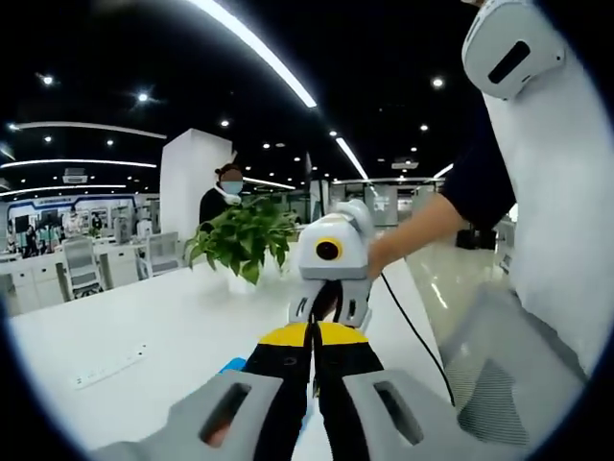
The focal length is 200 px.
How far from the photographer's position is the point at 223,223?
0.67 metres

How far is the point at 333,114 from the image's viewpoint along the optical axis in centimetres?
329.3

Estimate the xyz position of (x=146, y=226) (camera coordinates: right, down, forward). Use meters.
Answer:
(-2.736, -0.079, 2.543)

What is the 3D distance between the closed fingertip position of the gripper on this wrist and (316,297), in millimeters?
93

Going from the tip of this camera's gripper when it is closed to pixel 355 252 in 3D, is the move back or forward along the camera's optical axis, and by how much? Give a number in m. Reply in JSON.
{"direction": "forward", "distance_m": 0.083}

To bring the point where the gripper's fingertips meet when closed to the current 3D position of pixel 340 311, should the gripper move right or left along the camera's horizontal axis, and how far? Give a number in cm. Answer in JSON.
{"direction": "right", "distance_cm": 2.5}

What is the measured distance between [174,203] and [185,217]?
451mm

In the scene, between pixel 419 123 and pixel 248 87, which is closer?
pixel 248 87

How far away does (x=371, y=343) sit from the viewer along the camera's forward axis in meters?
0.38

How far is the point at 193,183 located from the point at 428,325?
3.47 meters

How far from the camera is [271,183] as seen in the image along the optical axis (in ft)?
17.95

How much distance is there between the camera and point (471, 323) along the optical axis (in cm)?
26.5

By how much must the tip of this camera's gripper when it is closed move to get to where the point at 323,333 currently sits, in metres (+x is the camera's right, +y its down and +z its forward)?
(0.003, -0.006, -0.021)

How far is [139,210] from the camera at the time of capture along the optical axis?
4.12 meters

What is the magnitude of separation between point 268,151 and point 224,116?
5.784 ft

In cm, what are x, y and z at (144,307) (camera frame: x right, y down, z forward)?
(-57.1, 26.3, 47.9)

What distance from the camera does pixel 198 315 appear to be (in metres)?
0.50

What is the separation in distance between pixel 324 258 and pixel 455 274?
13.052 feet

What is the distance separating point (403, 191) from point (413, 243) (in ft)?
18.91

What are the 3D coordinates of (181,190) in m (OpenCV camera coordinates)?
(-2.117, -0.659, 2.787)

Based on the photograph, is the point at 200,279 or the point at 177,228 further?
the point at 177,228

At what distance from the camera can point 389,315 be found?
19.35 inches

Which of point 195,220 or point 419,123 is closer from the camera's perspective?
point 195,220

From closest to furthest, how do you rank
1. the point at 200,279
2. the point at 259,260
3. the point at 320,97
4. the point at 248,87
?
1. the point at 259,260
2. the point at 200,279
3. the point at 248,87
4. the point at 320,97

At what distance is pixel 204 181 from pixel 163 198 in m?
0.93

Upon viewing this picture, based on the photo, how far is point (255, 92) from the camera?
8.131 ft

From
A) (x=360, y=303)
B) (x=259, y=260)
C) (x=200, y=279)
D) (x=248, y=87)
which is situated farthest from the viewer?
(x=248, y=87)
